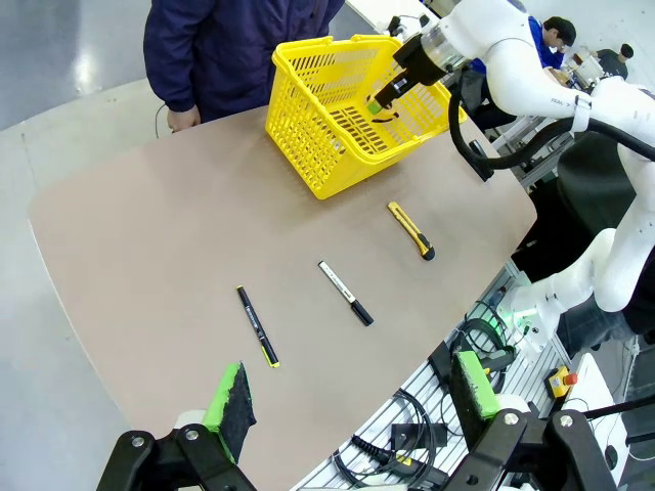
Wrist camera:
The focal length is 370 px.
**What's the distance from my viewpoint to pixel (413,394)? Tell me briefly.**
Approximately 30.6 inches.

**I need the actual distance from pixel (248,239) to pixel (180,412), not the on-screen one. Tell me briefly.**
Roughly 11.4 inches.

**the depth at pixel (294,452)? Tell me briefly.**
About 19.2 inches.

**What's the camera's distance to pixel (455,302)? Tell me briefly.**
Roughly 29.2 inches.

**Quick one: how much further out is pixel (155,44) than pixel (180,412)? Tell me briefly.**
Approximately 7.1 inches.

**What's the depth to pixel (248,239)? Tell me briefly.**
The depth is 23.5 inches.

